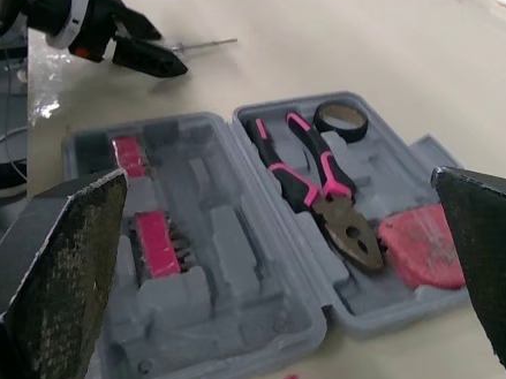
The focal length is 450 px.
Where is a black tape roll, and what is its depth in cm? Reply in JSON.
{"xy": [331, 112], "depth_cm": 37.1}
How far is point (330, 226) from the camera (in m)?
0.278
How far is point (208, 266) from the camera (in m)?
0.260
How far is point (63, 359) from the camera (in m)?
0.066
